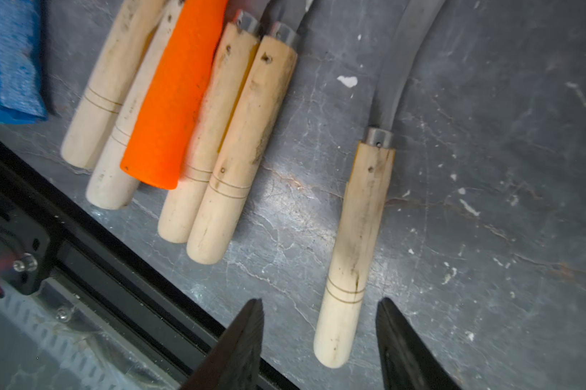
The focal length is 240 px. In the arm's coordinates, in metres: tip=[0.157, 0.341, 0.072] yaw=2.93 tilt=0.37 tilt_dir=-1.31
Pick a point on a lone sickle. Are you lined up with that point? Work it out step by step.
Lone sickle: at (358, 220)
Where the gripper would land: (335, 259)
Gap right in the picture ≈ 0.011 m
Gap up in the picture ≈ 0.023 m
Picture right, in the arm's axes = (cos(yaw), sin(yaw)) = (cos(2.93), sin(2.93)) = (-0.978, 0.210)
Picture up, in the arm's axes = (-sin(yaw), cos(yaw)) = (-0.210, -0.978)
Move = gap right · picture right + gap up · picture up = 0.011 · (-0.978, 0.210) + 0.023 · (-0.210, -0.978) = (-0.016, -0.020) m
New position = tip + move = (0.157, 0.341) + (-0.016, -0.020) = (0.141, 0.321) m
Length of the move = √((-0.016)² + (-0.020)²) = 0.026 m
Lined up (within 0.02 m)? 0.026 ≥ 0.02, so no
